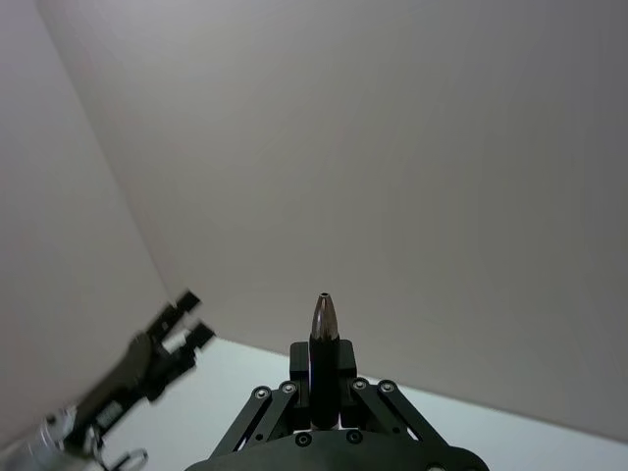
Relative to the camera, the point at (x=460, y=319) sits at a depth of 455mm.
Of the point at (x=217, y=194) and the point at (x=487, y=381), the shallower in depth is the point at (x=487, y=381).
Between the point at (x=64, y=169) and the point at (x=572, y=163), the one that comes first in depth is the point at (x=572, y=163).
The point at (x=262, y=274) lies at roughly 672mm from the camera.
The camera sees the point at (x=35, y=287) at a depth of 751mm.
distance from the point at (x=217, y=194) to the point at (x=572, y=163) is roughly 503mm
